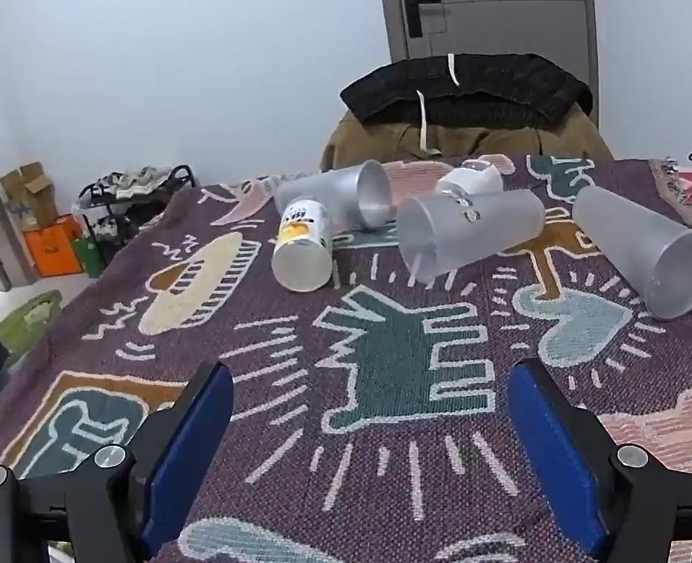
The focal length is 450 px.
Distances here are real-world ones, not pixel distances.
[request] distance the point at 143,336 and the point at 372,493
[reply] 30.7 centimeters
[request] distance the point at 324,545 and the point at 403,298
[reply] 25.0 centimeters
[request] distance the point at 488,466 and the point at 165,519
[reply] 23.8 centimeters
[request] The point at 143,336 is less than 89 centimeters from camera, true?
[reply] Yes
[request] Distance of the point at 324,545 from the lens?
[reply] 23.4 centimeters
[request] Estimate how far from the lens the point at 372,493 is.
[reply] 26.1 centimeters
[request] How far away does the point at 165,519 sit from the point where this was shot?
[reply] 6.9 centimeters
[request] What is the depth value of the point at 403,298?
[reply] 42.9 centimeters
